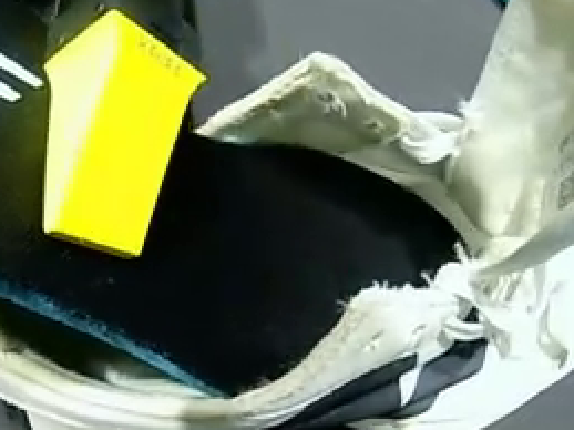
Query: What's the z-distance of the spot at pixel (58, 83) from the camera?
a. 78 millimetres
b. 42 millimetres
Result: a
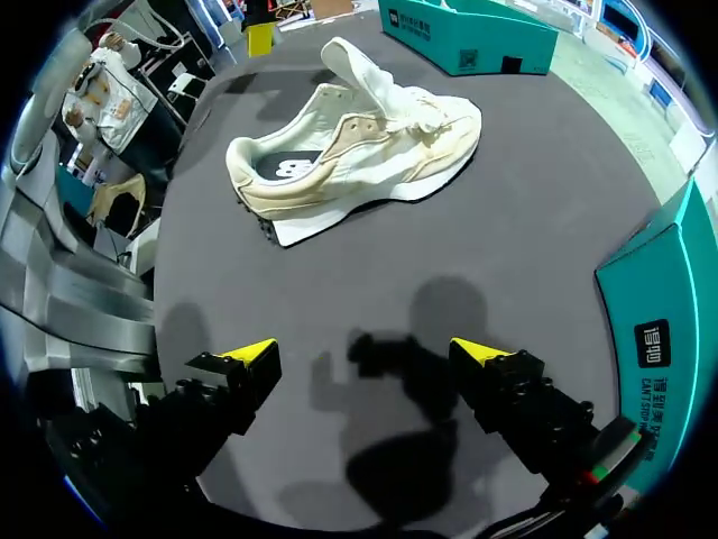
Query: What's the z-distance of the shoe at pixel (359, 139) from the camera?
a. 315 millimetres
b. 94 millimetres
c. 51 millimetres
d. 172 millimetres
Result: d
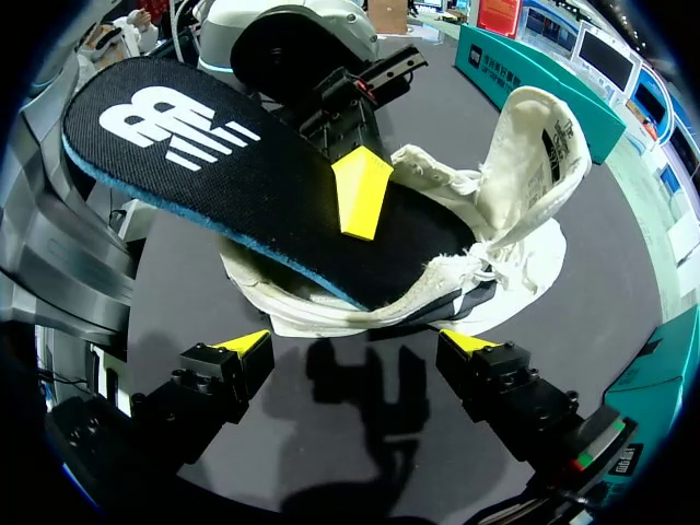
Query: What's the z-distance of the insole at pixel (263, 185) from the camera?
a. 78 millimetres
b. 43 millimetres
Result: a
